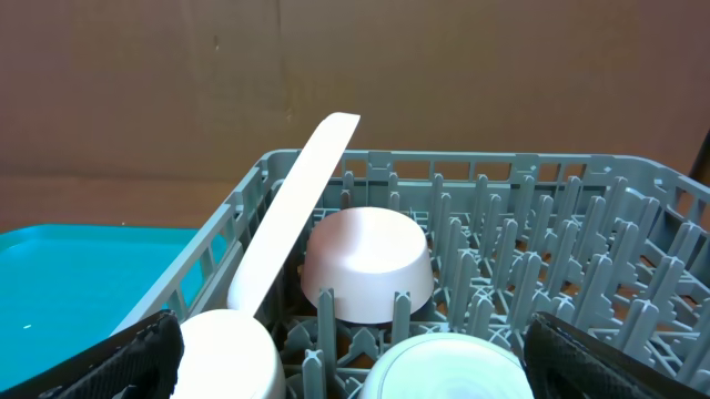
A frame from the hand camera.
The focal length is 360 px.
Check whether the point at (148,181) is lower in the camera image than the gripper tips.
no
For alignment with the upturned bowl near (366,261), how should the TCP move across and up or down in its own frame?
0.01 m to the right, 0.08 m down
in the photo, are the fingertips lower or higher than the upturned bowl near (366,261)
lower
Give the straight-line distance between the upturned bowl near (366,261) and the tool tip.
about 0.18 m
